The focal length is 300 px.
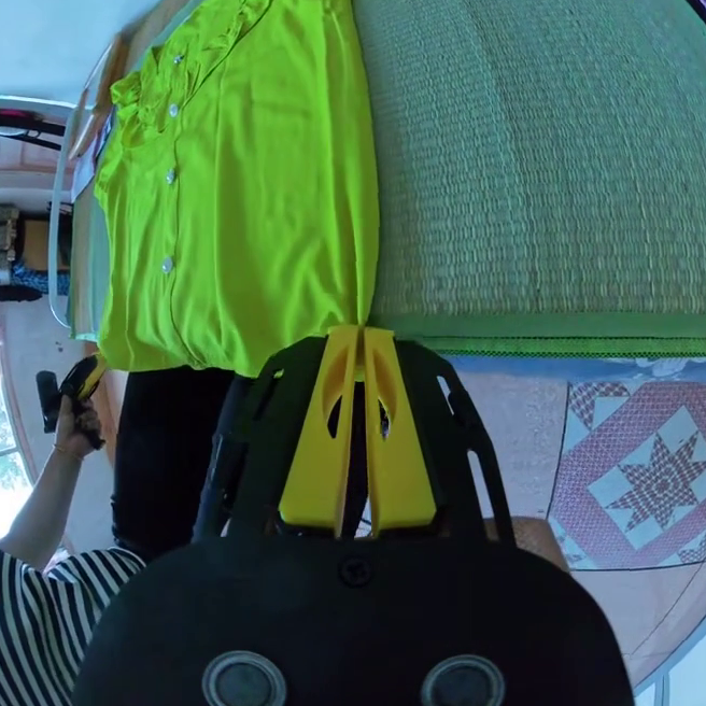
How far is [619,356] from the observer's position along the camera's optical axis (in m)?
0.18

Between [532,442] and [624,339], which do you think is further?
[532,442]

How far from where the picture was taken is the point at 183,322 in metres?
0.40

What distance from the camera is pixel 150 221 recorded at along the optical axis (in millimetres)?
469

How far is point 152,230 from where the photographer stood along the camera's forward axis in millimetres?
463

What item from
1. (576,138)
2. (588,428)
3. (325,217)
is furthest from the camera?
(588,428)

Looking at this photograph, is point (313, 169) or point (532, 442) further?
point (532, 442)

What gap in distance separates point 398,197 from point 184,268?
335 millimetres

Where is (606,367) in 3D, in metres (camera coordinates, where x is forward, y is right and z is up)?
(0.191, 0.203, -0.014)

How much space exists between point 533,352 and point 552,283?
0.05 m

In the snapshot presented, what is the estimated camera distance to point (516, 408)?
94.3 cm

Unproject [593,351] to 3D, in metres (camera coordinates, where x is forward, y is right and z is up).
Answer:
(0.184, 0.180, 0.000)

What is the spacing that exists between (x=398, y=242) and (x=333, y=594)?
0.25 m

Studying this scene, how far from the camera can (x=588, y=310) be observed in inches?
7.06

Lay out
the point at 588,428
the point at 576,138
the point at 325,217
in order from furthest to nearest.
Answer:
1. the point at 588,428
2. the point at 325,217
3. the point at 576,138

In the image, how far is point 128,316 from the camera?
1.681 feet

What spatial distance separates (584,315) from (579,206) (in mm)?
82

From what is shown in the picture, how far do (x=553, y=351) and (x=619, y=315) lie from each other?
2.30 inches

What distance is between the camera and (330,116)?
0.780 ft

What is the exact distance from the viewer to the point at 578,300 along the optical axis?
7.15 inches

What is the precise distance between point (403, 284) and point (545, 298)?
4.52 inches

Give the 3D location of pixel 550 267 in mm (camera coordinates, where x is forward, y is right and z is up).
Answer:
(187, 145, 62)

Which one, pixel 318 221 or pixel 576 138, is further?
pixel 318 221
